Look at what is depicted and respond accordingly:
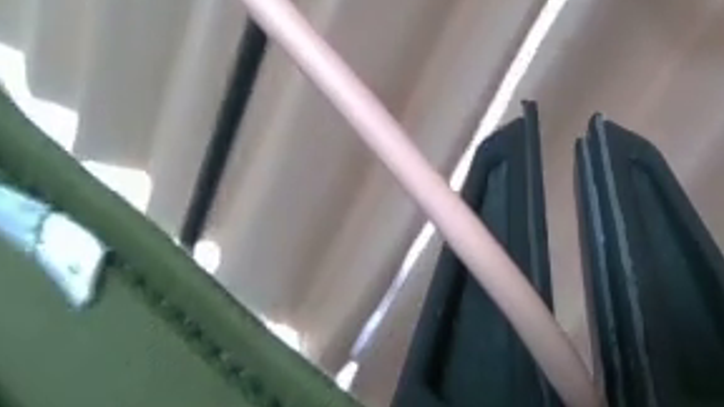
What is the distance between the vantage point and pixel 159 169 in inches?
44.87

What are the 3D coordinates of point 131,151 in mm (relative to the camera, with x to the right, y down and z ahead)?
(-299, -69, 1155)

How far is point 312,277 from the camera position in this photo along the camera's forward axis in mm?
1038

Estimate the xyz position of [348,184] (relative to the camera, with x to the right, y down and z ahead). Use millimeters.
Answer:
(-10, -20, 906)

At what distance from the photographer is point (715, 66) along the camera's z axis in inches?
23.56

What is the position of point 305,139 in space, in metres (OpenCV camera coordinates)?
(-0.056, -0.069, 0.906)

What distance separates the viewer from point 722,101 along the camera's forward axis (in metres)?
0.607

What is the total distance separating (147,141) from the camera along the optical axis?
1.118 metres

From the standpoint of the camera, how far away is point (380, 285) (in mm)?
973

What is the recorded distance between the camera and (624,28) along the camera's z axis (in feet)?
2.075

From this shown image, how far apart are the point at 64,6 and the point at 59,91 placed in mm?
151

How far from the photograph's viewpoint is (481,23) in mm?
713

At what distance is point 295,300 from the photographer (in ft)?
3.569
